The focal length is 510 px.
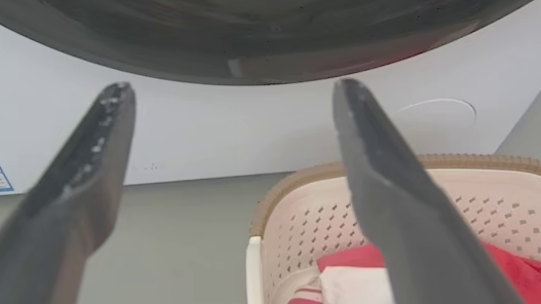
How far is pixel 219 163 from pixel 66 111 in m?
0.18

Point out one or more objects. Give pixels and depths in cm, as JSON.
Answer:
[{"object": "washer", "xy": [2, 61], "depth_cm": 38.7}]

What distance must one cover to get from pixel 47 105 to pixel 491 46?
405 mm

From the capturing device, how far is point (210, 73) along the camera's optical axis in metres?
0.37

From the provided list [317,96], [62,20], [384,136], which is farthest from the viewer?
[317,96]

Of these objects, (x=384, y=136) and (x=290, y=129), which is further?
(x=290, y=129)

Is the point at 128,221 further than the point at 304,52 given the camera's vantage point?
Yes

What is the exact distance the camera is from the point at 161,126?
0.49 m

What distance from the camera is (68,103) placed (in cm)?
44.1

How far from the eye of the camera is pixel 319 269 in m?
0.52

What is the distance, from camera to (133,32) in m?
0.33

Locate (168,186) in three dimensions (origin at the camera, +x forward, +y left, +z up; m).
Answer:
(0.607, 0.120, -0.039)

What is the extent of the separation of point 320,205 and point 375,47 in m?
0.17

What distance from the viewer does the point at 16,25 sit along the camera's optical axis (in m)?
0.32

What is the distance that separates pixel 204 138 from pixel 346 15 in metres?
0.23

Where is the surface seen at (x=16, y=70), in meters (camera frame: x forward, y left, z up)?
(0.397, 0.208, 0.066)

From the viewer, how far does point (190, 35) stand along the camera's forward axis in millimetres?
338

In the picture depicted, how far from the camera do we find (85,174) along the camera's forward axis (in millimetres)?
84
